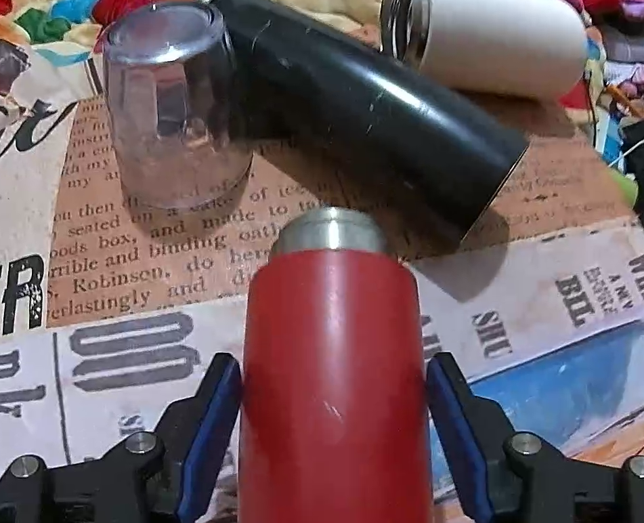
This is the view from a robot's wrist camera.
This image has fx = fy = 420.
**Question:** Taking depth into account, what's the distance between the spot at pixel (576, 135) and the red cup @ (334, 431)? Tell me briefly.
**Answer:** distance from the spot at pixel (576, 135) to the red cup @ (334, 431) is roughly 29.0 cm

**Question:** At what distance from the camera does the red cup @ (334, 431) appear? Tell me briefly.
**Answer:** From the viewpoint of this photo, the red cup @ (334, 431) is 9.7 cm away.

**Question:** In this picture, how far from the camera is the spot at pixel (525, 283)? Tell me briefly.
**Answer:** Along the camera's viewing axis, the spot at pixel (525, 283) is 19.6 cm out.

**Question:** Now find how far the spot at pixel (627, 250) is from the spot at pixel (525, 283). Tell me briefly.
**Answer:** From the spot at pixel (525, 283) to the spot at pixel (627, 250) it is 9.4 cm.

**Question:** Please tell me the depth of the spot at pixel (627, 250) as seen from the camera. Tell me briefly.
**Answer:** In this image, the depth of the spot at pixel (627, 250) is roughly 21.4 cm.

